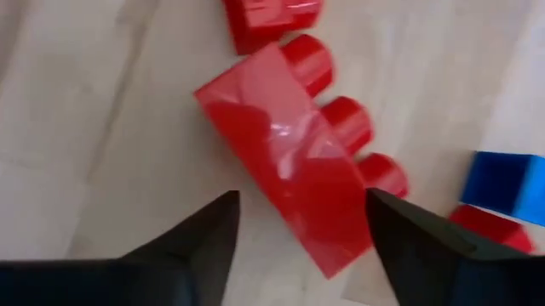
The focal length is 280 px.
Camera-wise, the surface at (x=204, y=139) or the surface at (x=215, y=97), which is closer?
The surface at (x=215, y=97)
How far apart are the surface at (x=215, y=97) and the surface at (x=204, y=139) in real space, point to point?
About 39 mm
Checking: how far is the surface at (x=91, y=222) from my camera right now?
About 130 mm
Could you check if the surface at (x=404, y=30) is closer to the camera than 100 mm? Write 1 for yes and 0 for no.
0
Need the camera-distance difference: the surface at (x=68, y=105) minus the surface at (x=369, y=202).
About 25 mm
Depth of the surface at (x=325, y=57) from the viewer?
About 114 mm
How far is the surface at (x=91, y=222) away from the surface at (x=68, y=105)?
About 55 mm
